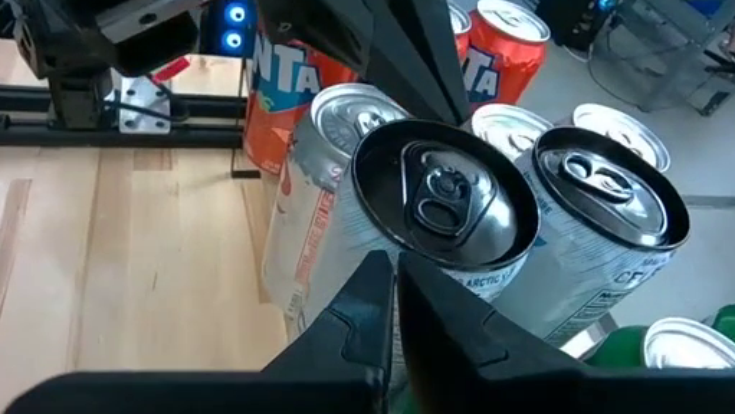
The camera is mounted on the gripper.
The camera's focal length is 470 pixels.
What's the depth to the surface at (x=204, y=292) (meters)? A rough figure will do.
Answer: 0.41 m
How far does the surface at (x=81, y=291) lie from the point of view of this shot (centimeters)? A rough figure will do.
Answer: 38 cm
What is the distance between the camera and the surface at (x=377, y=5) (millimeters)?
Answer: 141 mm
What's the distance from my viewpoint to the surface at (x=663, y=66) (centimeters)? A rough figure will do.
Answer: 302 cm
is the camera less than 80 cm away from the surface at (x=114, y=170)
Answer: yes
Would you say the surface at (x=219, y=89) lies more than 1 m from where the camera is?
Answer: no
